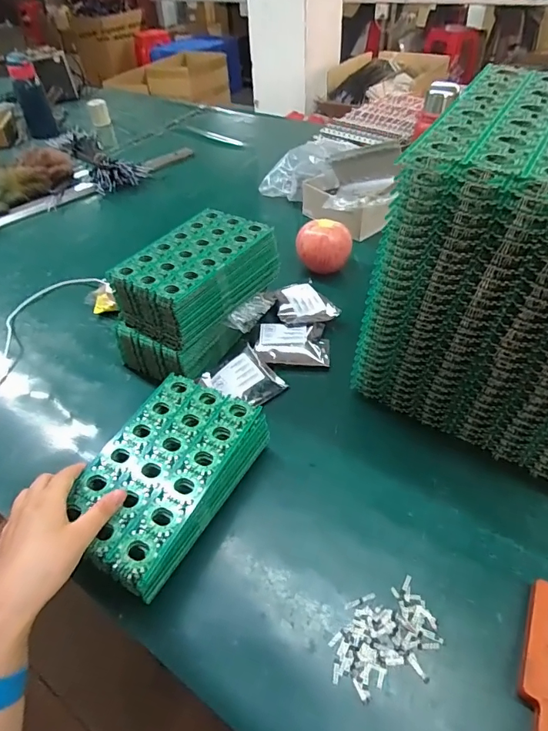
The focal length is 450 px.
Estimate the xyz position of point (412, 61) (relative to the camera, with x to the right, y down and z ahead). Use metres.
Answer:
(0.701, -1.545, 2.267)

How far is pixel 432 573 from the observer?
417 millimetres

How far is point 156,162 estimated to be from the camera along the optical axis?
1087 millimetres

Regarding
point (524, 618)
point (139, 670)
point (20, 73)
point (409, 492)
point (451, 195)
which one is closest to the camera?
point (451, 195)

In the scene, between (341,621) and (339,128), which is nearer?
(341,621)

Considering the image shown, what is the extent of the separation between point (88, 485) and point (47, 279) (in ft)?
1.710

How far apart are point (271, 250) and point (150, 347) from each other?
0.214 m

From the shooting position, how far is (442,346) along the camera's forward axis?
0.452 meters

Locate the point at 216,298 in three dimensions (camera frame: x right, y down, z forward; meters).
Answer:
(-0.073, -0.085, 0.566)

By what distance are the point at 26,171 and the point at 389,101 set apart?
2.985 feet

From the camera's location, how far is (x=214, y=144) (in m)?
1.240

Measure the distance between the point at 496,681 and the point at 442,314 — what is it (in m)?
0.306

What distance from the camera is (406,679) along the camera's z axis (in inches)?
14.19

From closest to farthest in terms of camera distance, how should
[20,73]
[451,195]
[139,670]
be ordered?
[451,195], [139,670], [20,73]

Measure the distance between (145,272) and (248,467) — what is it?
275 mm

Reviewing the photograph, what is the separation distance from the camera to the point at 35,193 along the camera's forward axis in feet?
3.403

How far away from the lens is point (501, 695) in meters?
0.351

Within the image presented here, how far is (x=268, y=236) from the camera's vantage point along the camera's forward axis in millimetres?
621

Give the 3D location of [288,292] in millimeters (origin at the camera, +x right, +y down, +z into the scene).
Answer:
(22, -113, 691)

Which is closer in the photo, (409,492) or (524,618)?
(524,618)

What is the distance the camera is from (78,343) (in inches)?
26.31

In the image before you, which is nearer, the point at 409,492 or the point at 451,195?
the point at 451,195

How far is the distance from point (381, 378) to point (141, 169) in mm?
851
